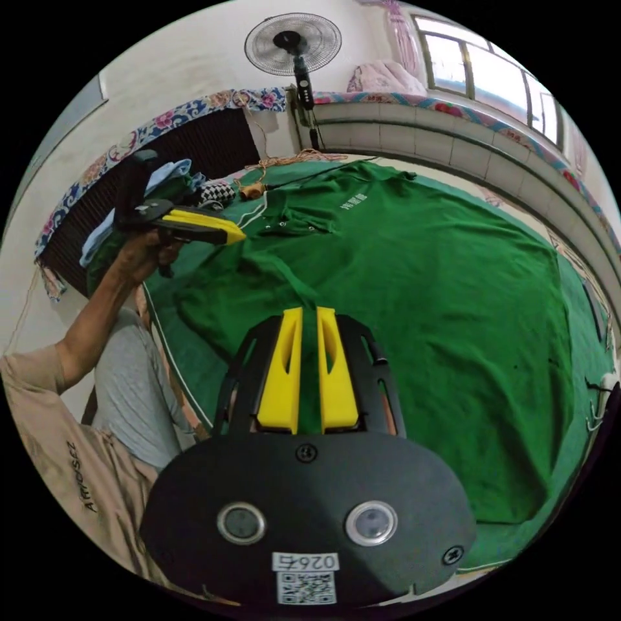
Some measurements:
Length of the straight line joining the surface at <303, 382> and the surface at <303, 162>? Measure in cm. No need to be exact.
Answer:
~89 cm
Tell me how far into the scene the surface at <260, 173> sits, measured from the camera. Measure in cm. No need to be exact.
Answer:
Close to 68 cm.
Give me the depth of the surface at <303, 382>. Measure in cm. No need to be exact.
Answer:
Close to 21 cm.
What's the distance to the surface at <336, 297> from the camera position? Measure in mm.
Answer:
It's 258 mm away.
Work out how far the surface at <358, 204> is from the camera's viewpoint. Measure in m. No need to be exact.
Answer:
I'd estimate 0.38 m.
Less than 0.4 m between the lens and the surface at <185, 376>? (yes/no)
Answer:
Yes.
